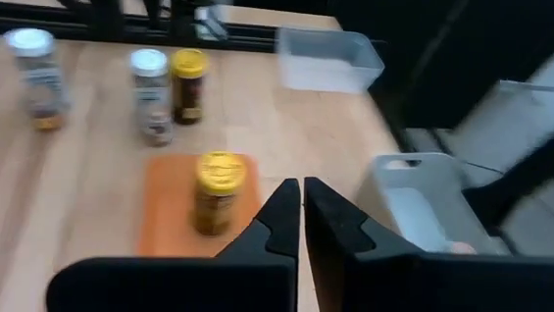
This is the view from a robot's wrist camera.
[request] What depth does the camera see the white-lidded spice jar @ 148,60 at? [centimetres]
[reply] About 40.8 centimetres.
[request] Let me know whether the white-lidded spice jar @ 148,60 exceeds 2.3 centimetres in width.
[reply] Yes.
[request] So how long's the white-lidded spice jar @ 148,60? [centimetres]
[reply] About 13.1 centimetres.
